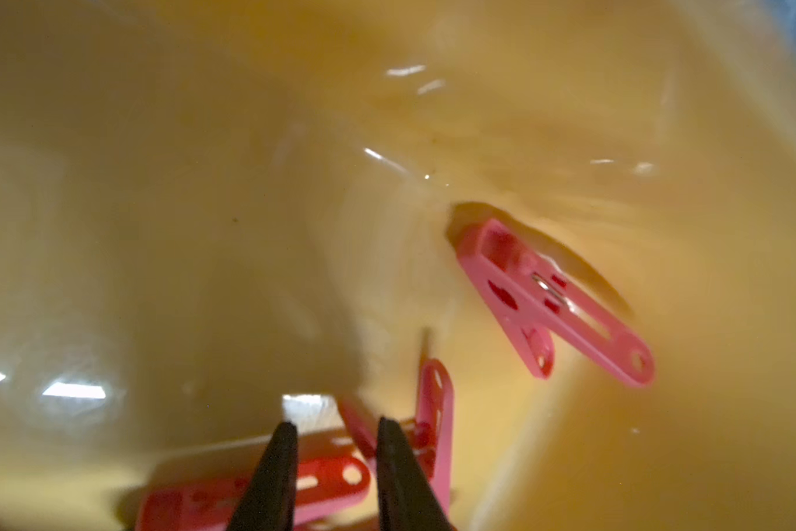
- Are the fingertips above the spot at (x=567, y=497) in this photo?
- yes
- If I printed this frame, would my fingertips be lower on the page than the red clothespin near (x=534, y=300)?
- yes
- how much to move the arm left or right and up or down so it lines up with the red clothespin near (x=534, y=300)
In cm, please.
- 5 cm right, 3 cm up
